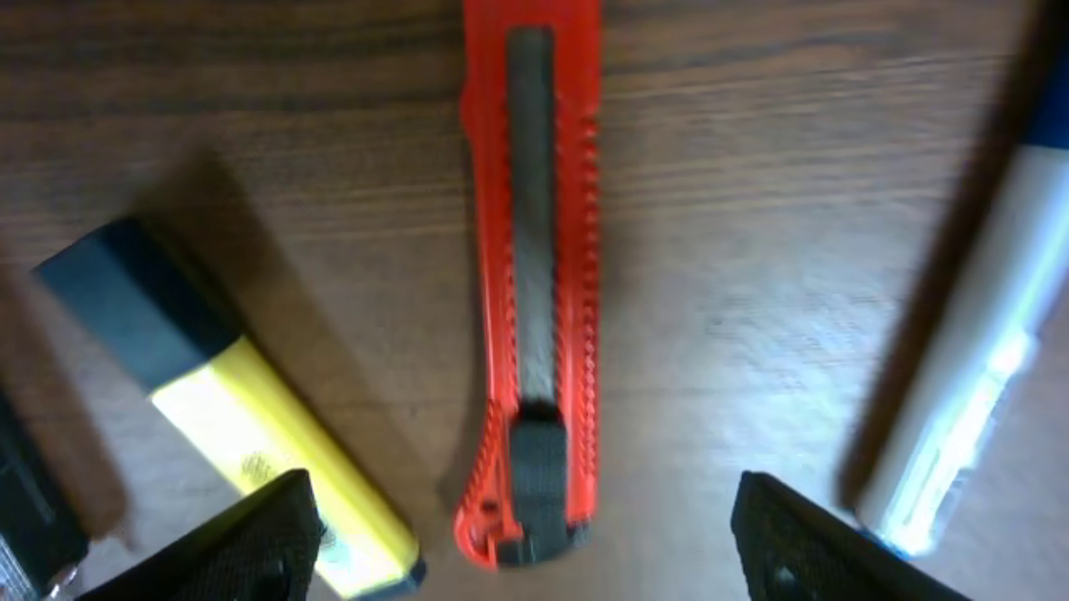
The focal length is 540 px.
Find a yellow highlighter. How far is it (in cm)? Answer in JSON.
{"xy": [253, 424], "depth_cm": 12.3}
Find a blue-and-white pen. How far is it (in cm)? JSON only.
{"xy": [969, 368], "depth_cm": 11.3}
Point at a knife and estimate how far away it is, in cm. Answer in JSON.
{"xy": [531, 284], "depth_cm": 11.4}
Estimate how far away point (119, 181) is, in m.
0.118
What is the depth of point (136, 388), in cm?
14.0
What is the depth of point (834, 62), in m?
0.103
